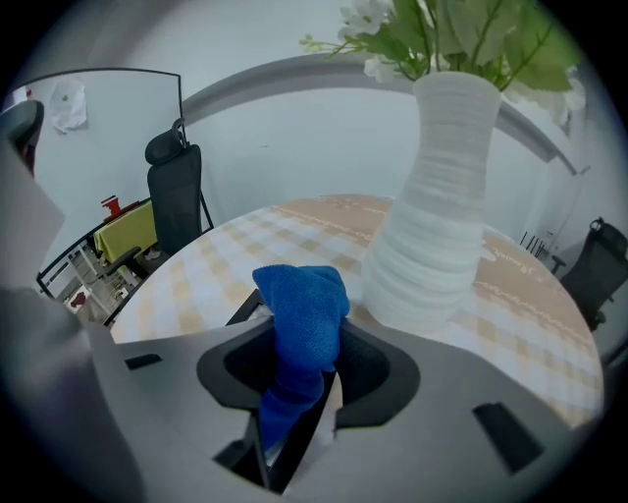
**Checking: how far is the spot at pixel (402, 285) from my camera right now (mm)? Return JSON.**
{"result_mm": 92}

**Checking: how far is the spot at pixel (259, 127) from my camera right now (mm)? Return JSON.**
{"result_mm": 816}

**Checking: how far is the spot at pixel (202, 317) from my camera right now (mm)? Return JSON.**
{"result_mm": 146}

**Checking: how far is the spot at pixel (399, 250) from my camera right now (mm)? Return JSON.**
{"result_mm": 92}

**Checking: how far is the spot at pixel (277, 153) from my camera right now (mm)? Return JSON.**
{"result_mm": 906}

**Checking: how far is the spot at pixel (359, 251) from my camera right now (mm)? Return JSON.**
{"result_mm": 247}

